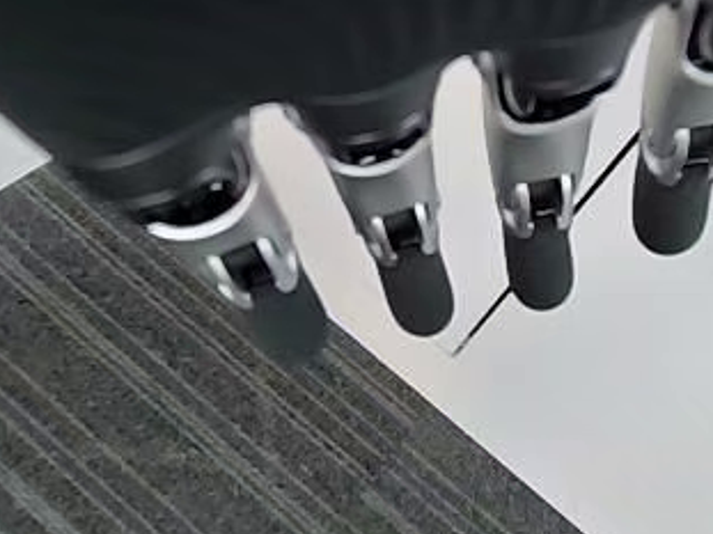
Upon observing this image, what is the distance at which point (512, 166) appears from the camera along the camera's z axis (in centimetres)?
14.3

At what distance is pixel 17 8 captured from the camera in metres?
0.071

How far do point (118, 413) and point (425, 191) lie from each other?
0.529 metres

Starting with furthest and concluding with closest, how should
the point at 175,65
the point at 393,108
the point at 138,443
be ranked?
the point at 138,443
the point at 393,108
the point at 175,65

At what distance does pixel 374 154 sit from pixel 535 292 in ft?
0.209

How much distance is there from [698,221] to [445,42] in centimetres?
9.2

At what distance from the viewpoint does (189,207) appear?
11.2cm

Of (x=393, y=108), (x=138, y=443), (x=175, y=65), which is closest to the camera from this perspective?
(x=175, y=65)

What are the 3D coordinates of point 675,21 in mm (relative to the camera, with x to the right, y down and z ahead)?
(46, -36, 98)

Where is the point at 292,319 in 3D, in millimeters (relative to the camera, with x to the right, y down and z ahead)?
(-12, 10, 146)

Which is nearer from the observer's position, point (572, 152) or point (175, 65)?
point (175, 65)

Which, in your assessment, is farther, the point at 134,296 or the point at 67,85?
the point at 134,296

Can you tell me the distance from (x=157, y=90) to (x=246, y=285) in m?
0.056

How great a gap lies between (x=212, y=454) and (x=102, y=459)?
0.272 feet

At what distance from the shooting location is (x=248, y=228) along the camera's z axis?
4.73 inches

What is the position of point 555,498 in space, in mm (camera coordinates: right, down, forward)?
(199, 231, 702)

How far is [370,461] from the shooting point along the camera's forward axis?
2.169 ft

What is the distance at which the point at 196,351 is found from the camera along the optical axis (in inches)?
25.56

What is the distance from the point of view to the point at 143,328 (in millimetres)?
645

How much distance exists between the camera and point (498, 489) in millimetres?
680

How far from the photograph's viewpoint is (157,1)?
2.79 inches
